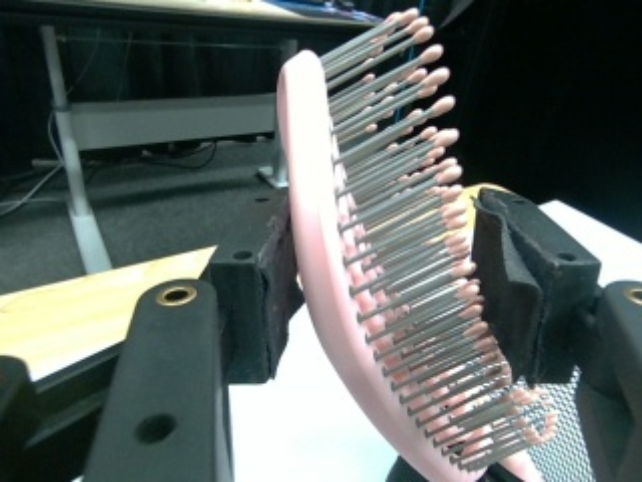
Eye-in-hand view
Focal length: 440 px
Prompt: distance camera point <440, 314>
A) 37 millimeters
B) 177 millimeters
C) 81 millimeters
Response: C

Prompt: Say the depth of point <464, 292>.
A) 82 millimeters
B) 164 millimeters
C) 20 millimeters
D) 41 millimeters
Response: A

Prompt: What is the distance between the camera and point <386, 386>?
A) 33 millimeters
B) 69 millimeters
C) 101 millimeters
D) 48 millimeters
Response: B

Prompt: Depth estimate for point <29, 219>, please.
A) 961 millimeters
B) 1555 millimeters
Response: B

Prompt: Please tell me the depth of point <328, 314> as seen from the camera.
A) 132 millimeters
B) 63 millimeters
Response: B

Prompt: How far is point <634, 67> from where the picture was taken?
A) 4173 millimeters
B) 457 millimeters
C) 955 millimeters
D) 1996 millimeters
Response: C

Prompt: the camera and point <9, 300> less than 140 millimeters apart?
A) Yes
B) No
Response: B

